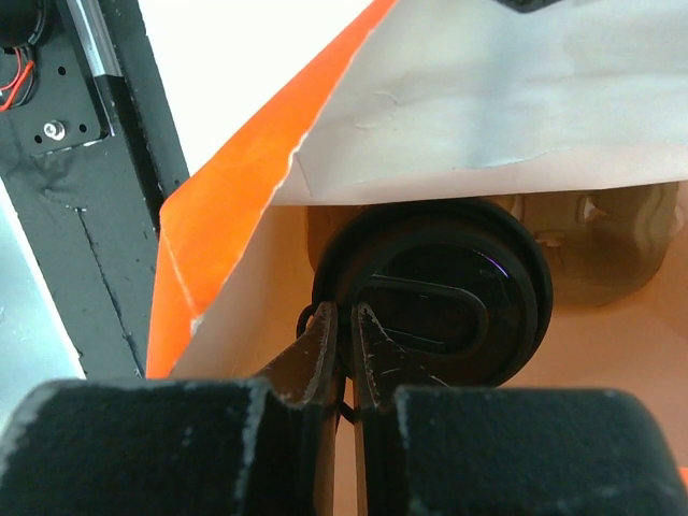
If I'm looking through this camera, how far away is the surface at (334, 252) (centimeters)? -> 15
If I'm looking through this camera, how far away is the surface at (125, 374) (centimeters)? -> 39
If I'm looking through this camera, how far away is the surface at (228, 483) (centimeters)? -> 3
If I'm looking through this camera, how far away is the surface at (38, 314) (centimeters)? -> 38
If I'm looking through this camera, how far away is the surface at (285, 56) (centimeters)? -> 29
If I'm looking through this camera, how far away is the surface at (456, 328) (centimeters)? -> 15
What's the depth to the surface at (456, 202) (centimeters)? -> 15
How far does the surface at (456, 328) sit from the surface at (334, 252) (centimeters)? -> 5
